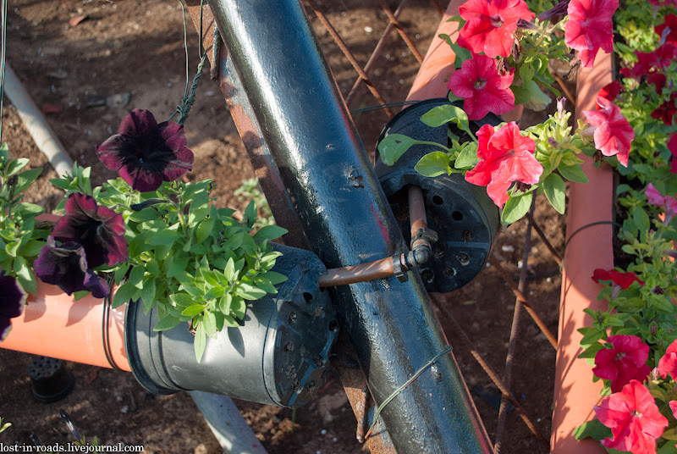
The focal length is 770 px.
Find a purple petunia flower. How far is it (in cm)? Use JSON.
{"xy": [146, 151], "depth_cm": 58.1}
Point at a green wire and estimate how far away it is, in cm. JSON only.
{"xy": [403, 388], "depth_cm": 62.1}
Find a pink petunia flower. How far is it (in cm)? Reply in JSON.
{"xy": [503, 161], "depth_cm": 61.2}
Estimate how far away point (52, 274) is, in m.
0.54
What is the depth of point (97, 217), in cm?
53.2
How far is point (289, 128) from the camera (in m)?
0.64
